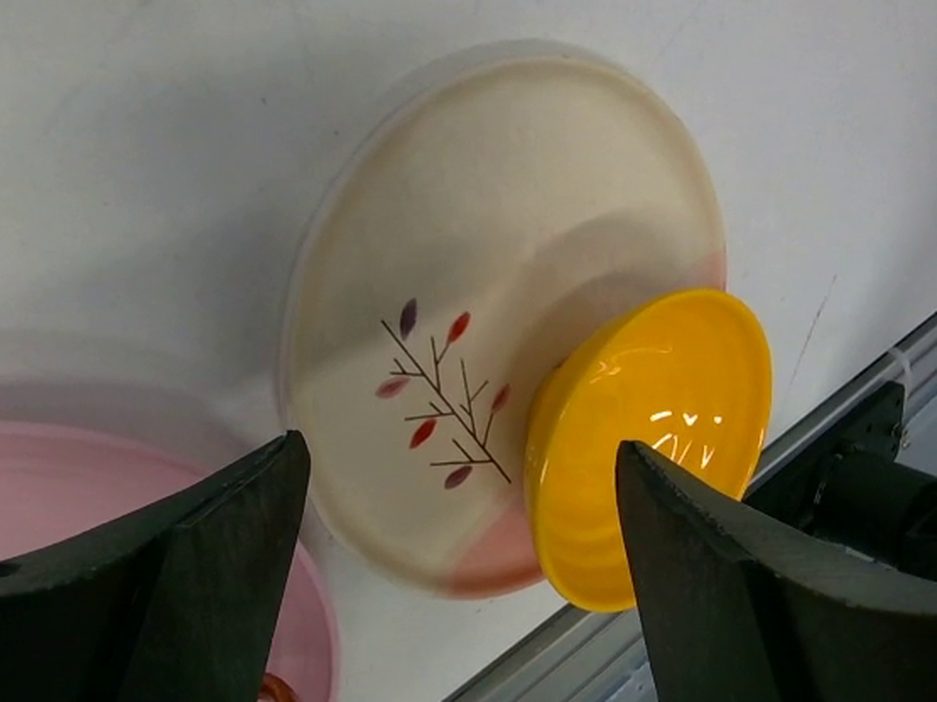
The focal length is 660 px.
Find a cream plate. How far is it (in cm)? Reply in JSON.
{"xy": [534, 199], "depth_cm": 24.1}
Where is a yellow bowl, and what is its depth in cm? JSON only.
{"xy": [674, 377], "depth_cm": 26.6}
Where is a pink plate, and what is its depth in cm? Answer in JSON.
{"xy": [27, 485], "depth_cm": 17.2}
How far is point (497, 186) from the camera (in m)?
0.230
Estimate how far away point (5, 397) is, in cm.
16.7
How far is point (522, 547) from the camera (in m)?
0.286
